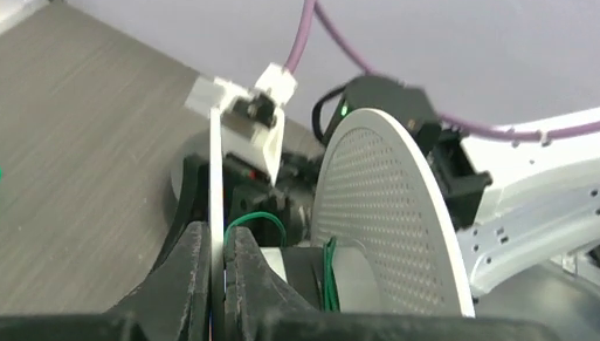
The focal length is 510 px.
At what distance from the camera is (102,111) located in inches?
29.63

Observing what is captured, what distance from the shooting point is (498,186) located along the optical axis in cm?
41.2

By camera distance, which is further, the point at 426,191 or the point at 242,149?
the point at 242,149

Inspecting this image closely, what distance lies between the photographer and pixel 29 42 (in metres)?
0.79

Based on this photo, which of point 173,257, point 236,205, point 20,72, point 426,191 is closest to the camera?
point 173,257

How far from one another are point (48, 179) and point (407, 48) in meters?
0.55

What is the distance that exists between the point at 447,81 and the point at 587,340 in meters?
0.43

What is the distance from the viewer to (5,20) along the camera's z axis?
31.73 inches

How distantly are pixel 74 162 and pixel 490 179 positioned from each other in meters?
0.53

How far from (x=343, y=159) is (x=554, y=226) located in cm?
38.7

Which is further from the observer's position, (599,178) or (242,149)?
(599,178)

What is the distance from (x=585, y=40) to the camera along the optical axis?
70.5cm

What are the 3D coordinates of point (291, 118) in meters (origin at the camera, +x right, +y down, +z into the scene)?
(-0.018, -0.092, 0.909)

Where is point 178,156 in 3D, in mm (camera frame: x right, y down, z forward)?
(-165, -19, 669)

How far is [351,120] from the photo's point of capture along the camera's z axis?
219 mm

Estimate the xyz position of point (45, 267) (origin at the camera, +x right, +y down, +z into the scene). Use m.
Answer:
(-0.306, 0.117, 0.567)

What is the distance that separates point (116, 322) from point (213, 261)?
7.7cm

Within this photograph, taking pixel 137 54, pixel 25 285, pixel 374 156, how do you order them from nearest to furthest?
pixel 374 156, pixel 25 285, pixel 137 54

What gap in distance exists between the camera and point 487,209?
1.409 feet

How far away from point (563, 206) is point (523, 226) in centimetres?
4.0

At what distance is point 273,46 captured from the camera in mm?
845

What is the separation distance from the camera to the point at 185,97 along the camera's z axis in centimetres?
83.5

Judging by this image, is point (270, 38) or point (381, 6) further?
point (270, 38)
